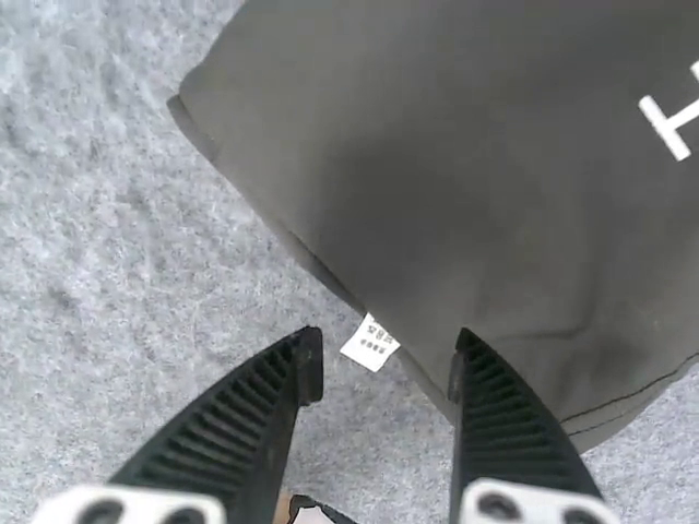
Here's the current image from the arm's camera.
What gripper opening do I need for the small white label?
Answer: about 1.3 centimetres
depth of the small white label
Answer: about 13.9 centimetres
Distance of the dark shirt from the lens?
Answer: about 12.6 centimetres
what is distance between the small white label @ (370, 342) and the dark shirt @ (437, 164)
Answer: about 5.2 centimetres
